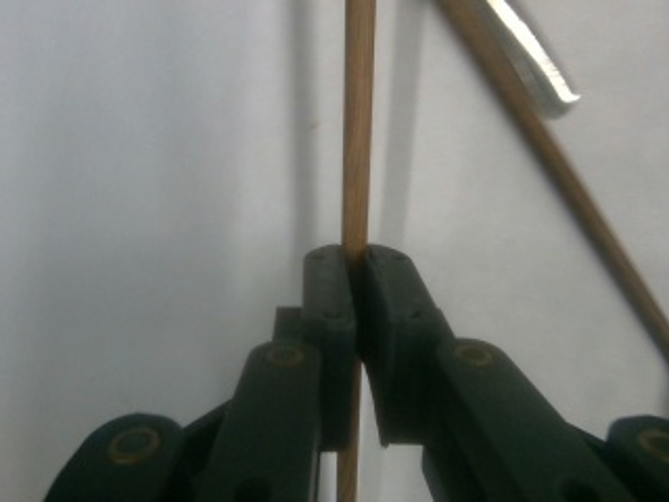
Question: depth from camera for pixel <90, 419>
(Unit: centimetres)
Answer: 13.1 cm

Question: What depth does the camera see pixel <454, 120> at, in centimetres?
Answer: 13.3 cm

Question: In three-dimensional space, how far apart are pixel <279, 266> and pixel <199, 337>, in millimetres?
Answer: 32 mm

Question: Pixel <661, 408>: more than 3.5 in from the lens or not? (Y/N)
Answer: Y

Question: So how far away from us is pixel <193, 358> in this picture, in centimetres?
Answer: 13.3 cm

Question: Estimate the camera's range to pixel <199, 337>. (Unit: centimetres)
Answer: 13.2 cm

